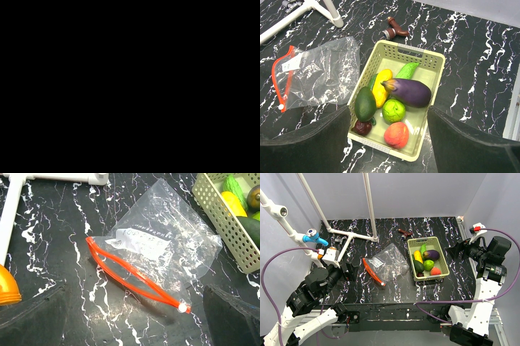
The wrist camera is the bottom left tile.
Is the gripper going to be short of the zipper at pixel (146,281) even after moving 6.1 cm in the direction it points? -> Yes
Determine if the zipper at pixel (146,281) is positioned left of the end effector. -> No
